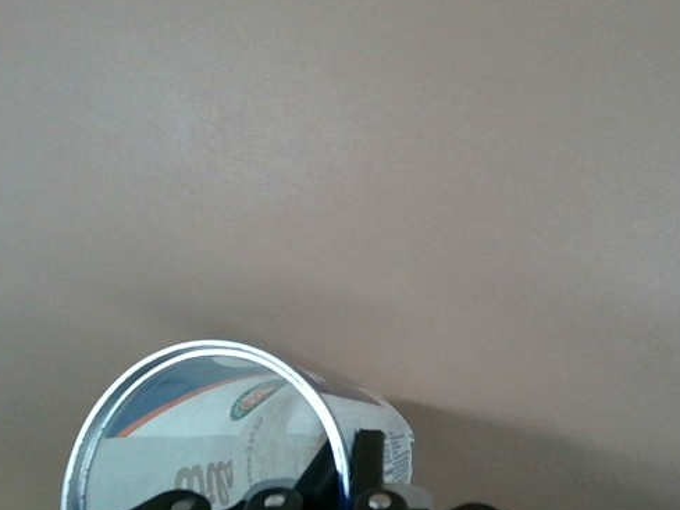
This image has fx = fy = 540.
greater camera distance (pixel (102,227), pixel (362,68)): pixel (102,227)
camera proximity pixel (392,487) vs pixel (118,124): pixel (392,487)
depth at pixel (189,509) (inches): 4.4
